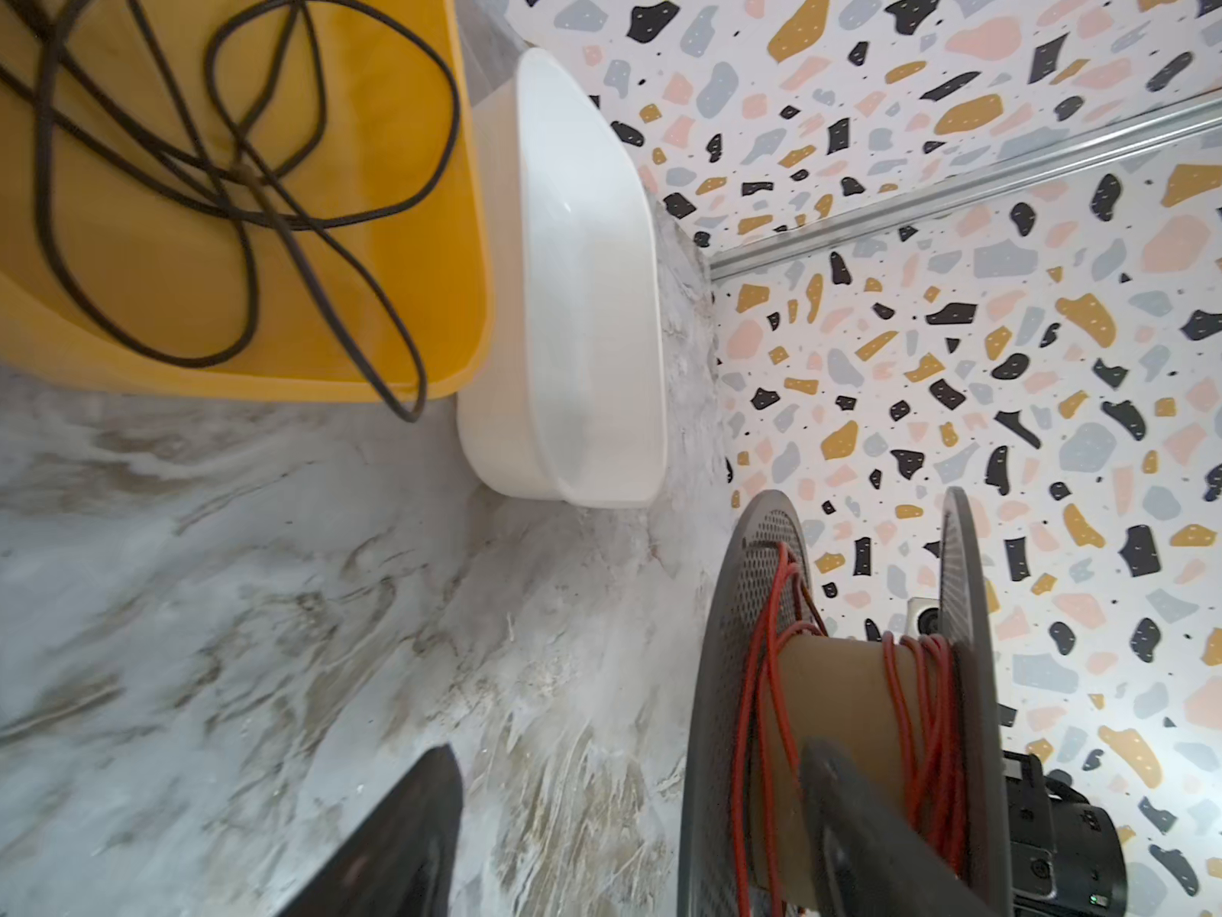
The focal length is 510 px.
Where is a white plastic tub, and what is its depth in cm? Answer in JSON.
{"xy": [560, 415], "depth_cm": 38.1}
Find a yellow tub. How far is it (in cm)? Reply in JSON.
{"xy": [152, 256], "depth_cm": 17.3}
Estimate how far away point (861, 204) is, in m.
0.698
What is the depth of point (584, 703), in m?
0.380
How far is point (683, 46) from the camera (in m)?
0.435
